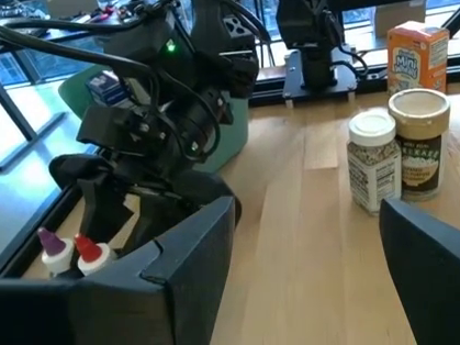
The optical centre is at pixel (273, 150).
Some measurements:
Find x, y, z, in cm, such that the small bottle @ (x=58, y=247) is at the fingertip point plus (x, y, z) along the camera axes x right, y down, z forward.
(-19.1, 6.3, 18.7)
